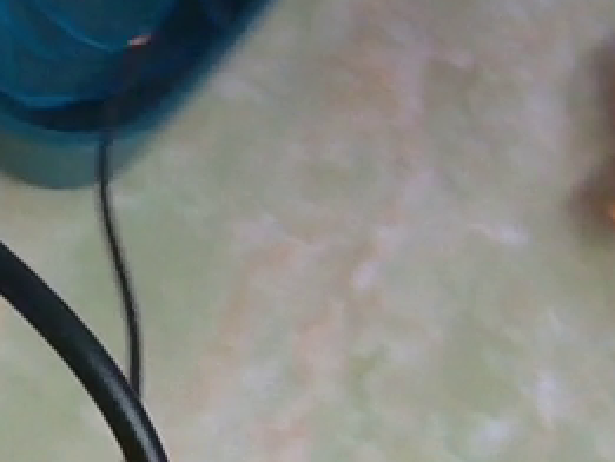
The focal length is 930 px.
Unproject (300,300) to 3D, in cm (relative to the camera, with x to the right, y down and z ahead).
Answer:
(-0.4, 2.8, 38.7)

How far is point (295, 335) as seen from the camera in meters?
0.380

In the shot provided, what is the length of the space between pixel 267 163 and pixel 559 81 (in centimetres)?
16.5

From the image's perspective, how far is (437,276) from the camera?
0.413 metres

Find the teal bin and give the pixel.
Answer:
(220,22)

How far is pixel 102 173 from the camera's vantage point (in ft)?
1.167

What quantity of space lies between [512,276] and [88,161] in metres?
0.197

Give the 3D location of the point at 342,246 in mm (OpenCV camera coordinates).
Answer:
(14, 6, 404)

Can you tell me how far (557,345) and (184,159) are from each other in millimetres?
177

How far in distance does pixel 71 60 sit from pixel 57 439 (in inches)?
6.41

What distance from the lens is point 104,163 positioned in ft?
1.132

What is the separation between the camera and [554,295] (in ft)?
1.404

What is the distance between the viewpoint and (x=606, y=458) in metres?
0.403

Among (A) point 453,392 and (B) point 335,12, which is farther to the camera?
(B) point 335,12

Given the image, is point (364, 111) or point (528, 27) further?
point (528, 27)

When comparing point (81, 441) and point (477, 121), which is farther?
point (477, 121)

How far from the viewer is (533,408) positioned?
0.402 m

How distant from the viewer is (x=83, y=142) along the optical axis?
1.023ft
